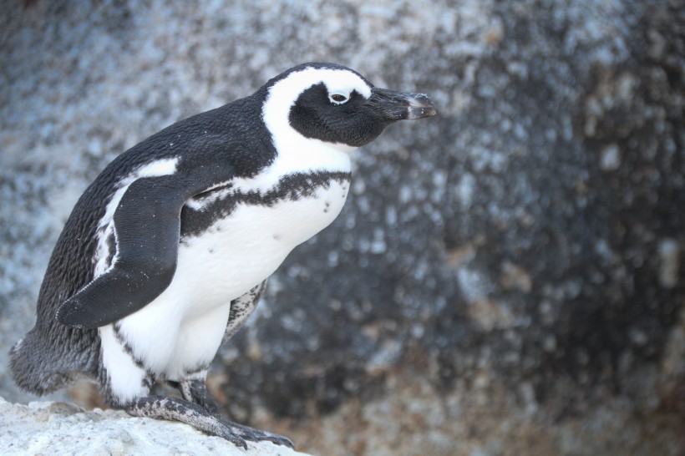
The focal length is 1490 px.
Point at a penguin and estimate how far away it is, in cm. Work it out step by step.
Pixel: (197, 240)
Edge pixels: (43, 393), (357, 73)
Apparent size = sqrt((357 - 43)^2 + (393 - 73)^2) = 448 px
Physical size: about 33.0 cm
Distance = focal length * physical size / apparent size = 1490 * 33.0 / 448 = 109.8 cm
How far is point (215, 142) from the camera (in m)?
1.09
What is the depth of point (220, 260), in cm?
109.9
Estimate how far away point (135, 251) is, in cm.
104.7
